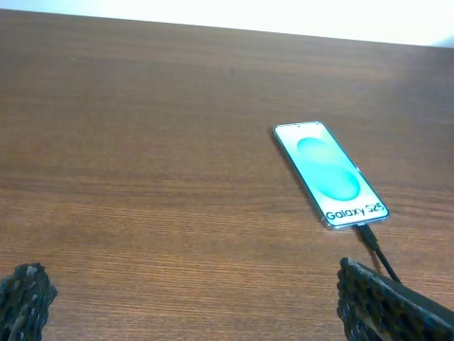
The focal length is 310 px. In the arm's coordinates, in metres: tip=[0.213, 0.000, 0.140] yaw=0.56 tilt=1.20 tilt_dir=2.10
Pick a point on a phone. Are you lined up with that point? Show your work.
Phone: pixel (331, 172)
Spot straight below the gripper: below the image
Offset right in the image: about 0.160 m
Offset up in the image: about 0.188 m
Image right, in the arm's axes = (cos(yaw), sin(yaw)) = (cos(0.56), sin(0.56)) = (0.847, 0.531)
Image up, in the arm's axes = (-sin(yaw), cos(yaw)) = (-0.531, 0.847)
Move = offset right * image right + offset up * image up = 0.160 * (0.847, 0.531) + 0.188 * (-0.531, 0.847) = (0.036, 0.244) m
Goal = tip + move = (0.213, 0.000) + (0.036, 0.244) = (0.249, 0.244) m
Distance to move = sqrt(0.036^2 + 0.244^2) = 0.247 m
Lined up (within 0.02 m)? 0.247 >= 0.02, so no
